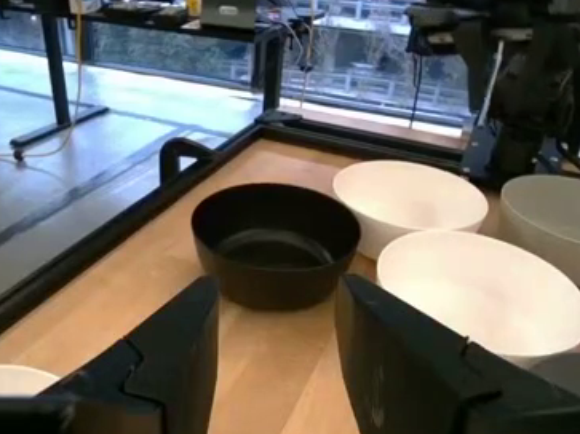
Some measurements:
**Locate the black bowl with one point. Don't guess: give 'None' if it isn't shown.**
<275, 244>

